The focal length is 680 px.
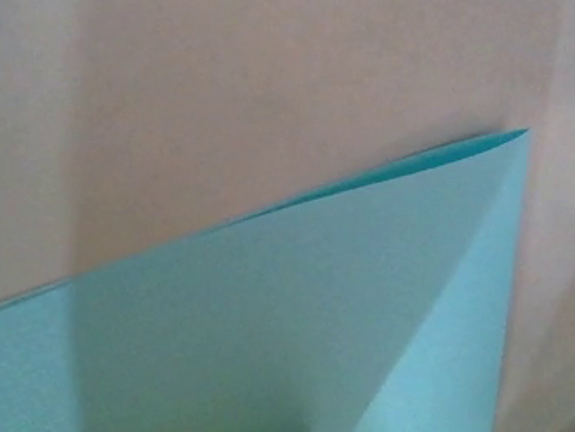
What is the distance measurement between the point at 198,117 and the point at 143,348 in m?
0.025

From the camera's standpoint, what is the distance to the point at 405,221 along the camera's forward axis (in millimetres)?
88

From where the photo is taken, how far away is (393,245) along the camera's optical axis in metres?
0.088

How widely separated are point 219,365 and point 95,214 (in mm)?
25

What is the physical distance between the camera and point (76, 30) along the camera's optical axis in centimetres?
5.5

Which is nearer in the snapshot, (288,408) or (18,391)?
(18,391)

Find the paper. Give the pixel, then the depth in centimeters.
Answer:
(245, 319), 7.7 centimeters

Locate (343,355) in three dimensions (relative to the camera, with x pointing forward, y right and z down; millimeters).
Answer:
(90, 7, 18)

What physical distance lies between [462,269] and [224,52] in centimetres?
5.2

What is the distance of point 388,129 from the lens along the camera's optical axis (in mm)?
80

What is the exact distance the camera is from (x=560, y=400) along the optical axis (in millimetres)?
134

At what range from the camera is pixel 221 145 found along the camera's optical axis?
0.221 ft

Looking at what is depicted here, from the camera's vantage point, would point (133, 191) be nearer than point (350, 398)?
Yes

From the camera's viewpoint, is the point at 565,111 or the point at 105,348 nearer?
the point at 105,348

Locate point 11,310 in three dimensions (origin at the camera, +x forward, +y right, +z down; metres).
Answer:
(0.060, -0.025, 0.009)

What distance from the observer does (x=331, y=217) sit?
79 millimetres

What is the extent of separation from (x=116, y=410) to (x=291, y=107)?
37 millimetres

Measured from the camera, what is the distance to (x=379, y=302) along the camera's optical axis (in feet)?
0.296
